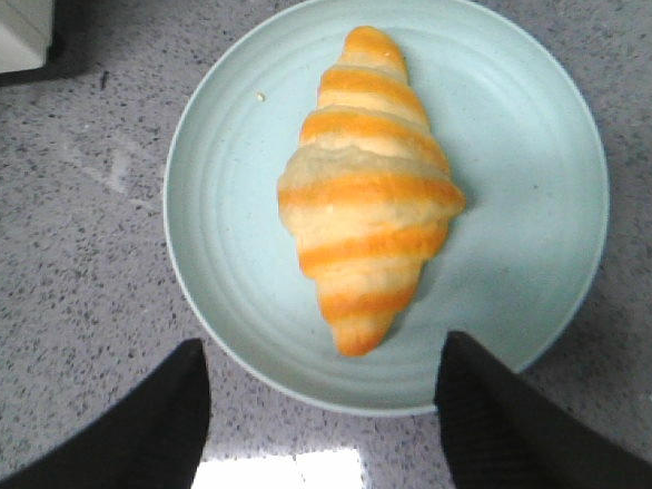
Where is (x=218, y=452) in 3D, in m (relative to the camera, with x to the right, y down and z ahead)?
(-0.050, 0.096, 0.259)

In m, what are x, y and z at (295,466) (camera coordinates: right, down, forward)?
(-0.014, 0.101, 0.254)

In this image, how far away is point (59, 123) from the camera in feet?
0.991

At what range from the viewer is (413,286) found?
24.1 centimetres

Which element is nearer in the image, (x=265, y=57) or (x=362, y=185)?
(x=362, y=185)

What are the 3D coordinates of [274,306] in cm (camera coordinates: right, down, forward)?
(-2.5, 3.0, 26.6)

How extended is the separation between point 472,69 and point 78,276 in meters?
0.227

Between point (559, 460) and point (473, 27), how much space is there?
0.242 meters

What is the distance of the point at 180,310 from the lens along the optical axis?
27.4 centimetres

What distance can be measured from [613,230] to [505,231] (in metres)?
0.050

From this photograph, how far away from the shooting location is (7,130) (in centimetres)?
30.4

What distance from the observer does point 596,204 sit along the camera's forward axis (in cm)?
23.9

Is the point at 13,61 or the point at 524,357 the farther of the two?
the point at 13,61

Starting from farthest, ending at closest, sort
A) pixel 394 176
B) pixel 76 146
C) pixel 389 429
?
1. pixel 76 146
2. pixel 389 429
3. pixel 394 176

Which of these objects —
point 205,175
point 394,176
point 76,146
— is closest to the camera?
point 394,176

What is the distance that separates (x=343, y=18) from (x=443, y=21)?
50mm

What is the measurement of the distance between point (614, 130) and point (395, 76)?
11.2 centimetres

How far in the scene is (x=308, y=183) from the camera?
235 mm

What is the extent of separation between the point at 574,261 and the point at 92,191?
24.0 centimetres

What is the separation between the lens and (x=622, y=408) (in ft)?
0.805

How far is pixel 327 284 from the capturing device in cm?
23.7

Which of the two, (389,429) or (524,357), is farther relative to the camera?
(389,429)

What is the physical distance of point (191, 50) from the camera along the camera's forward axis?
303mm
